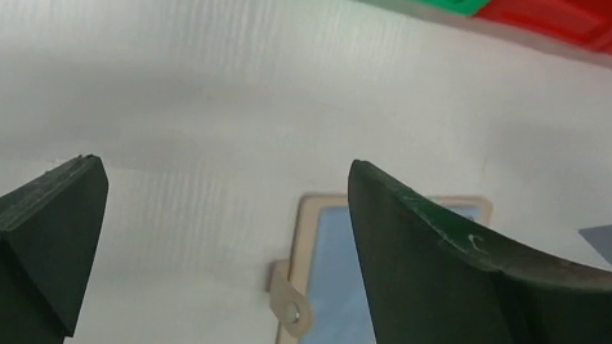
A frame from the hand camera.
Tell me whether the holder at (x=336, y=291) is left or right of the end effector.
right
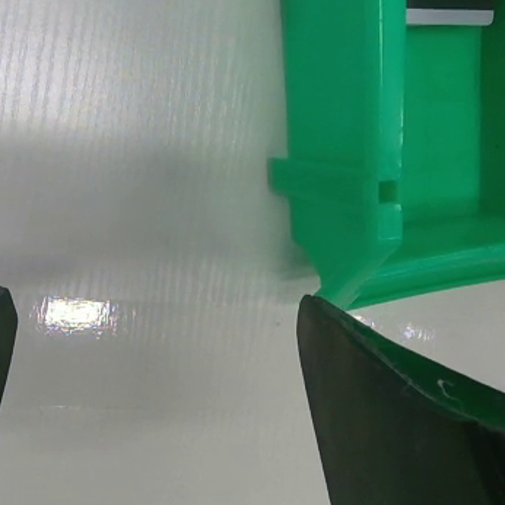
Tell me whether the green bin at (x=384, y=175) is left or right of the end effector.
right
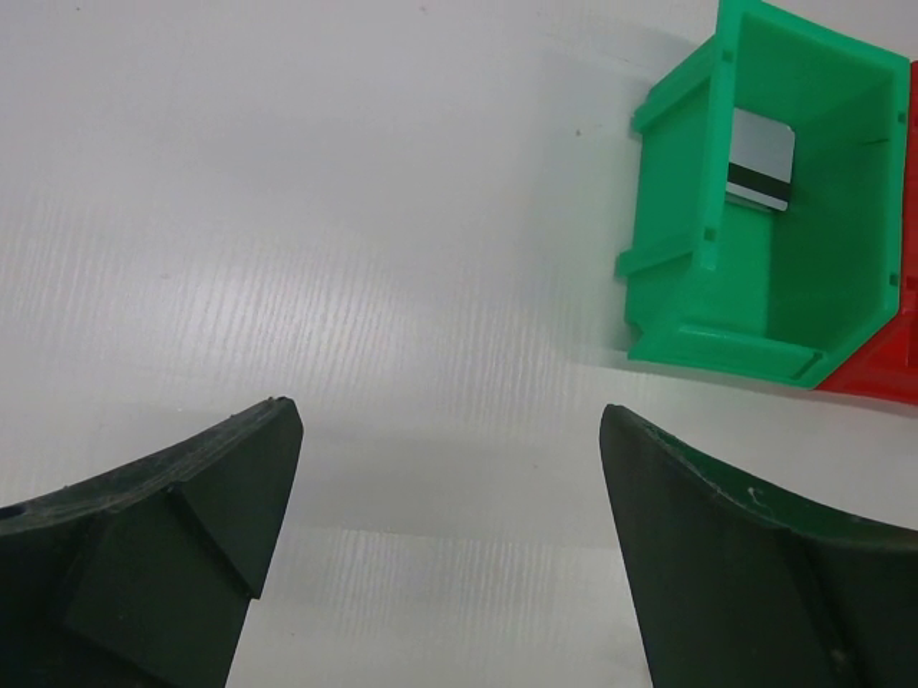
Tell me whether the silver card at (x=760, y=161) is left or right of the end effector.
right
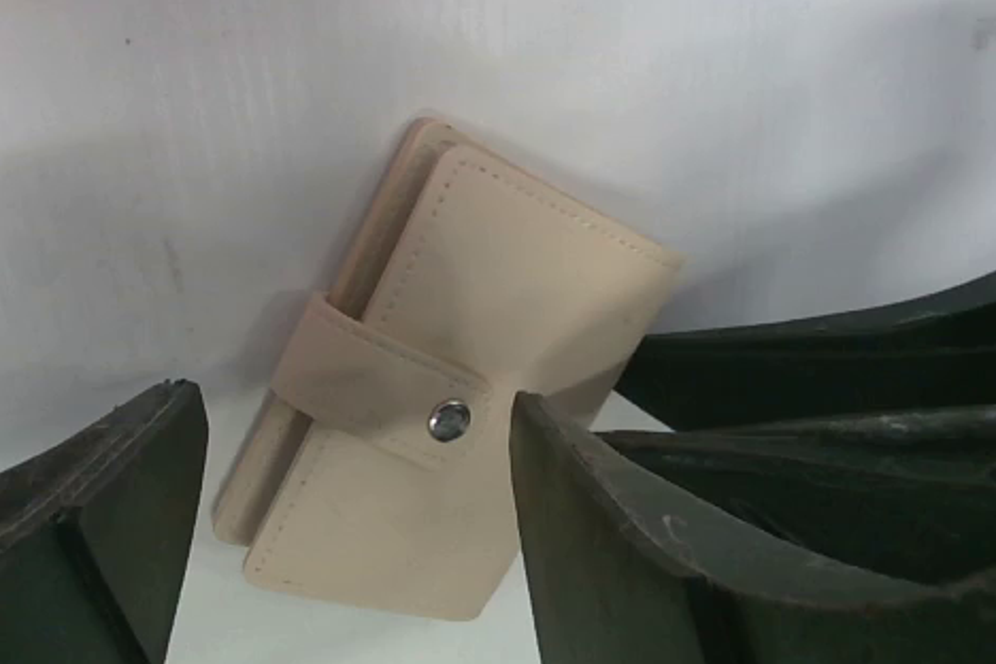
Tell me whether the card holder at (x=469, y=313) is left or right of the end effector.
right
